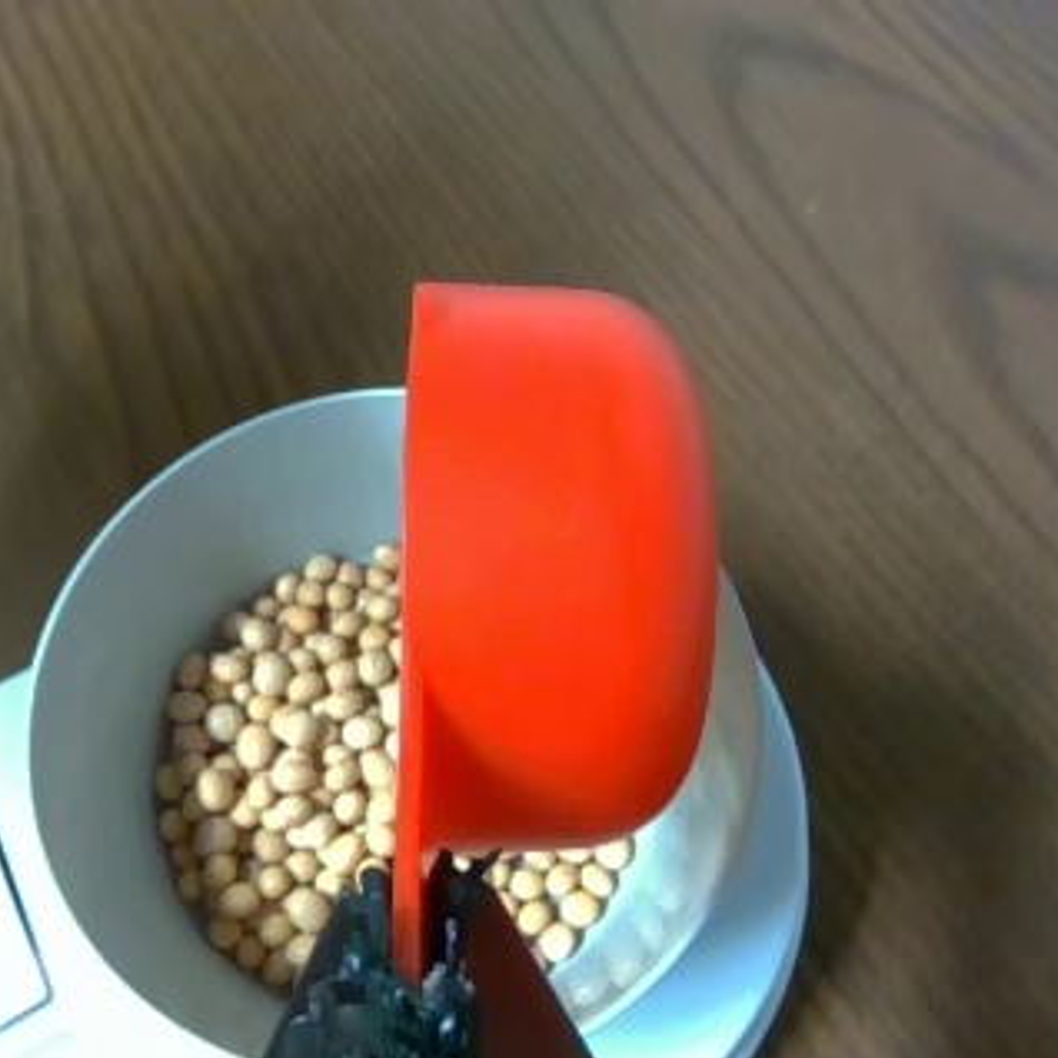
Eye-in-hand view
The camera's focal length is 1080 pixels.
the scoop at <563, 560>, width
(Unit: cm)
About 3 cm.
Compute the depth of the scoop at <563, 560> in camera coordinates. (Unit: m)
About 0.09 m.
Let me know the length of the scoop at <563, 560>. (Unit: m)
About 0.05 m.
